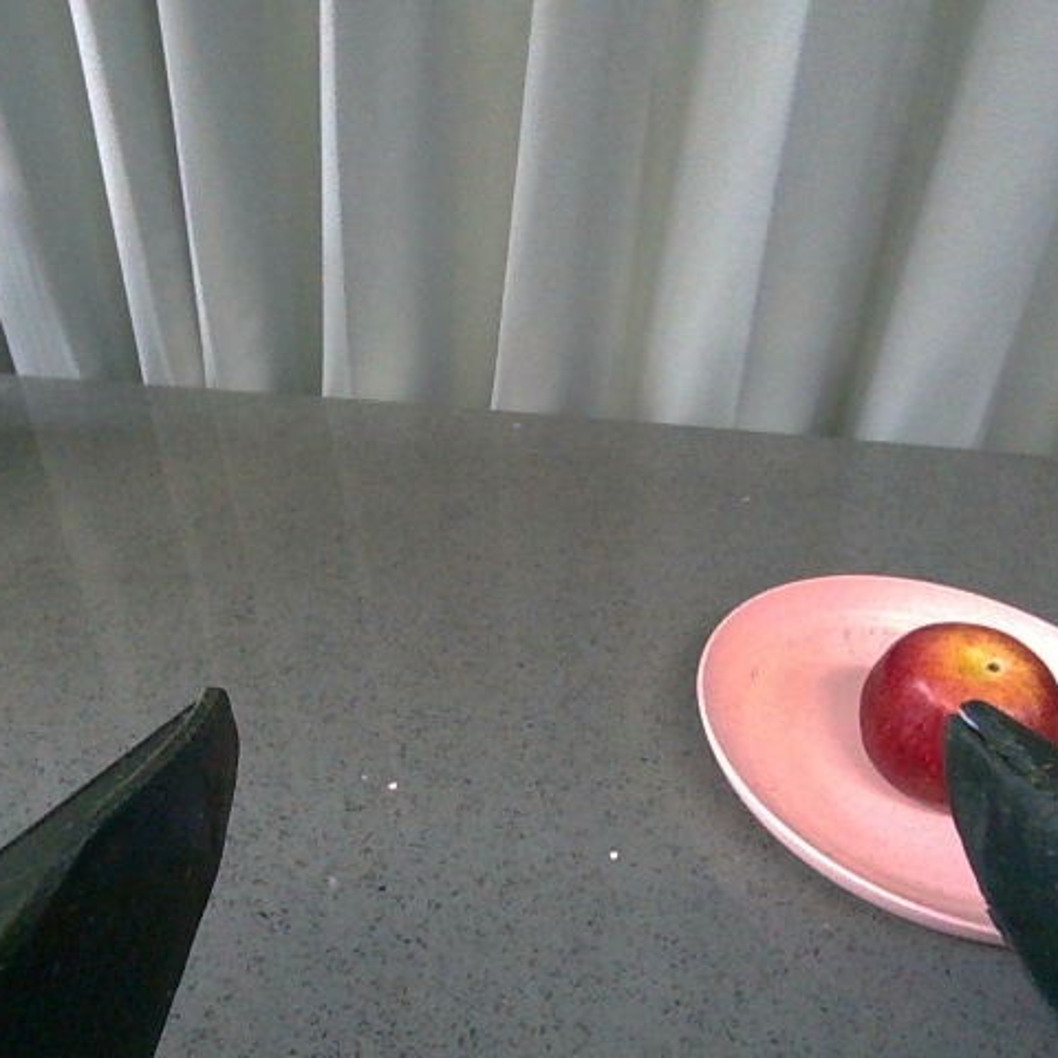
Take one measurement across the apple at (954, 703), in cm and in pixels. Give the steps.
Physical size ≈ 8.1 cm
Edge pixels: (867, 752), (1038, 657)
Size in the image = √((1038 − 867)² + (752 − 657)²) = 196 px
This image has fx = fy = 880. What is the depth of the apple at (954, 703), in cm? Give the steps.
Depth = focal length × physical size / size in the image = 880 × 8.1 / 196 = 36.4 cm
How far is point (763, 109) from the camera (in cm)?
59.0
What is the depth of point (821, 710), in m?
0.442
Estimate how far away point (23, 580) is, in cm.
54.5
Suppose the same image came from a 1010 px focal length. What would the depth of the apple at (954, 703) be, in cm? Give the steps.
Depth = focal length × physical size / size in the image = 1010 × 8.1 / 196 = 41.7 cm
